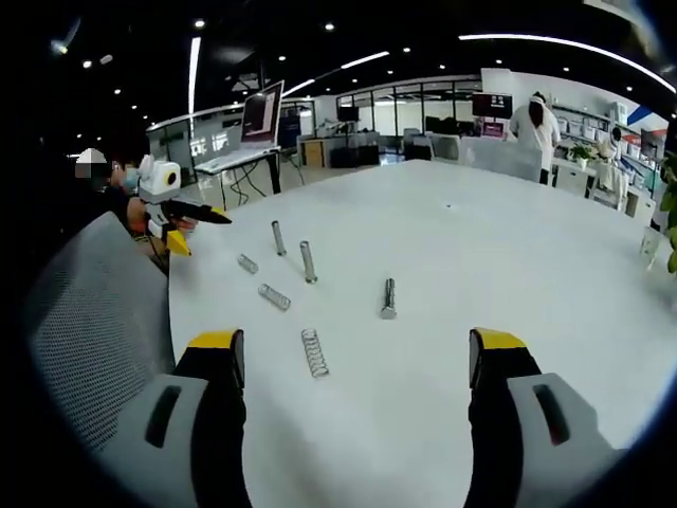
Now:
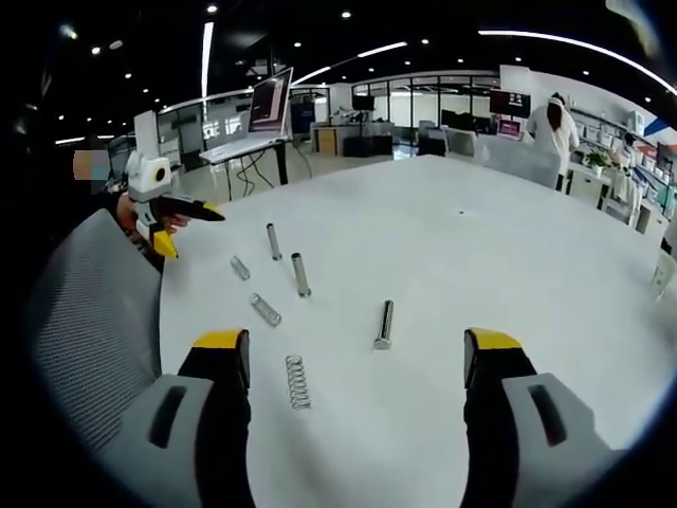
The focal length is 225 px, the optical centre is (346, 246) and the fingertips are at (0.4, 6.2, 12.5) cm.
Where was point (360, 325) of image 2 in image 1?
[365, 300]
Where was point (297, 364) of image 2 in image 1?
[312, 339]
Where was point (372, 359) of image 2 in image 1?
[380, 325]
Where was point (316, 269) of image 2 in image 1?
[321, 259]
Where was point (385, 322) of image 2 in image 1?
[389, 296]
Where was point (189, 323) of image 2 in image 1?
[200, 315]
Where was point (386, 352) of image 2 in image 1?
[392, 322]
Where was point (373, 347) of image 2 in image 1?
[380, 317]
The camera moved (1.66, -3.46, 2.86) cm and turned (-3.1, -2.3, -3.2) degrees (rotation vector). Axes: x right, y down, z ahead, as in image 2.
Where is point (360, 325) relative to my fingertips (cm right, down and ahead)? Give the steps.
In image 1: (365, 300)
Lens distortion: small
Without the rotation = (365, 300) rotated by (3.1, 2.3, 3.2) degrees = (371, 289)
Shift in y = 289 - 325 = -36 px
Pixels from centre = 289 - 246 = 43 px
Depth = (focal length · move down - pixels from centre · move ahead) / shift = (225 · (-3.46) - 43 · 2.86) / (-36) = (-778.5 - 122.98) / (-36) = -901.48 / (-36) = 25.0 cm
Right of the camera ≈ 1.6 cm
Down from the camera ≈ 9.2 cm
Offset = (right, down, depth) - fingertips = (1.6, 9.2, 25.0) - (0.4, 6.2, 12.5) = (1.2, 3.0, 12.5) cm
Would the fingertips close on that exact spot? no
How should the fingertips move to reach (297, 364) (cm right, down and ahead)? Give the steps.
In image 1: (312, 339)
Lens distortion: too large to triangulate
Estimated depth ≈ 19.6 cm
Right of the camera ≈ -4.8 cm
Down from the camera ≈ 11.6 cm
Offset = (right, down, depth) - fingertips = (-4.8, 11.6, 19.6) - (0.4, 6.2, 12.5) = (-5.2, 5.4, 7.1) cm
Would the fingertips close on that exact spot? no
